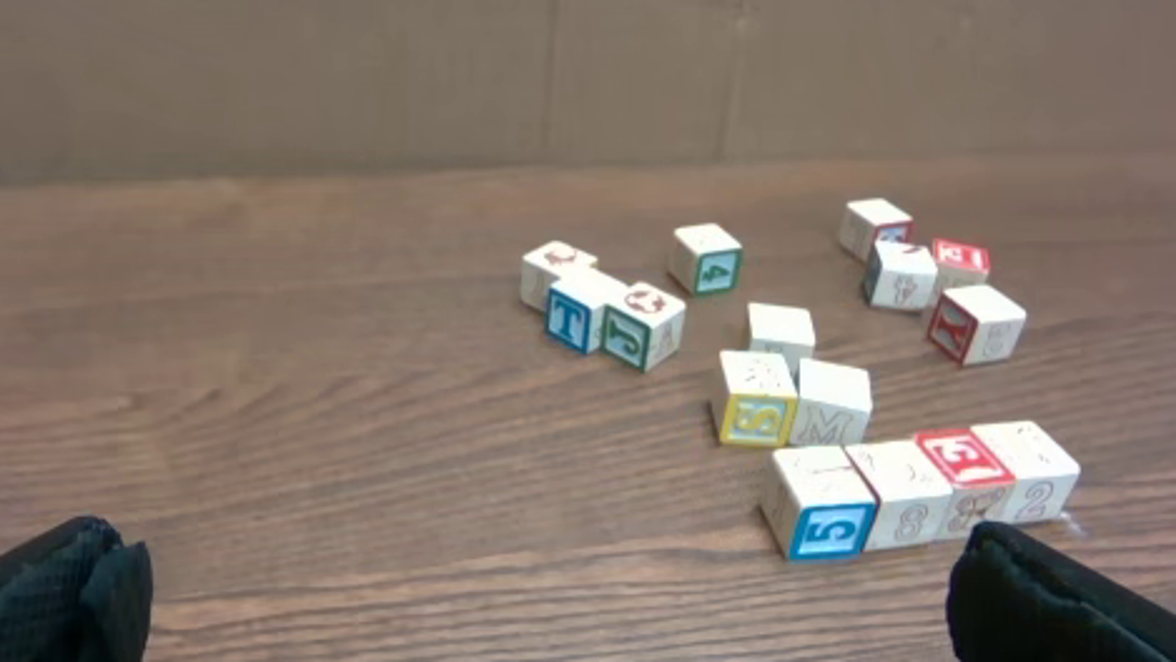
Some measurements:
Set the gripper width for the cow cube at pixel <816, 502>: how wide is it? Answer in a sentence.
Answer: It measures about 4.1 cm.
